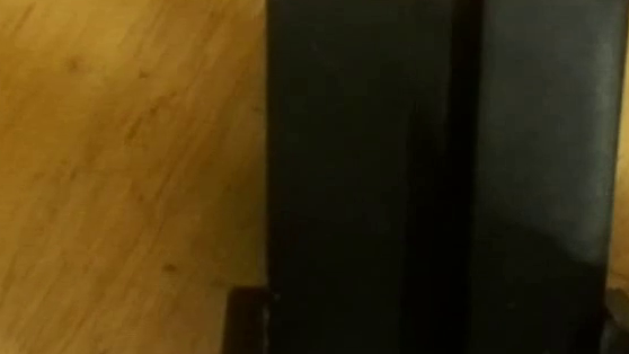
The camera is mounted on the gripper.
deeper of point (242, 342) and point (159, 289):
Point (159, 289)
farthest of point (519, 52) and point (182, 267):
Point (182, 267)
Euclidean distance point (531, 322) to point (485, 17):
2.2 in
point (3, 52) camera depth:
6.8 in
point (485, 17) distance from lens:
5.7 in
